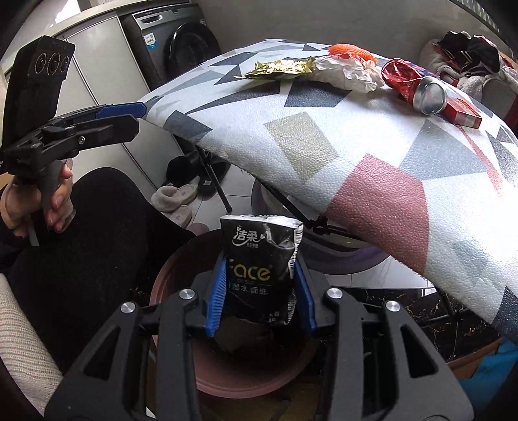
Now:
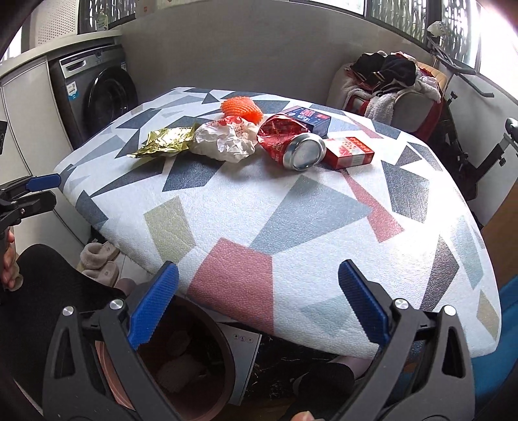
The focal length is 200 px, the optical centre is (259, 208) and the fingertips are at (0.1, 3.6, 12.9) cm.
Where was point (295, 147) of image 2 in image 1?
[424, 88]
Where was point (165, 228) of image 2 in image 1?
[296, 137]
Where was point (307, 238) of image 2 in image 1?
[446, 173]
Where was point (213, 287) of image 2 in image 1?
[364, 205]
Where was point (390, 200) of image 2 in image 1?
[499, 166]
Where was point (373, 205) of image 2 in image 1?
[488, 164]
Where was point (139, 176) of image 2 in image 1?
[250, 95]
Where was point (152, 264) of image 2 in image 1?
[278, 174]
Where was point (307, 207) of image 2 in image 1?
[439, 147]
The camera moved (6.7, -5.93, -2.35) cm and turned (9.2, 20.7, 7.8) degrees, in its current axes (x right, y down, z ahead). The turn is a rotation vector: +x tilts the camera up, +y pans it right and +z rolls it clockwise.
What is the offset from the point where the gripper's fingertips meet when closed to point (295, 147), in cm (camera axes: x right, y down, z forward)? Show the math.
Same point in image 1: (424, 88)
Lens distortion: too large to triangulate
Depth by eye ~ 24.3 cm
Right of the camera ~ 4.6 cm
Down from the camera ~ -7.7 cm
Offset = (right, down, depth) - fingertips = (4.6, -7.7, 24.3) - (0.1, 3.6, 12.9) = (4.5, -11.3, 11.4) cm
Would the fingertips close on that exact spot? no
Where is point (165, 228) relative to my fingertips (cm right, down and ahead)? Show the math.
Same point in image 1: (296, 137)
Lens distortion: too large to triangulate
Depth by eye ~ 21.0 cm
Right of the camera ~ -10.6 cm
Down from the camera ~ 2.3 cm
Offset = (right, down, depth) - fingertips = (-10.6, 2.3, 21.0) - (0.1, 3.6, 12.9) = (-10.7, -1.3, 8.1) cm
Would the fingertips close on that exact spot? no
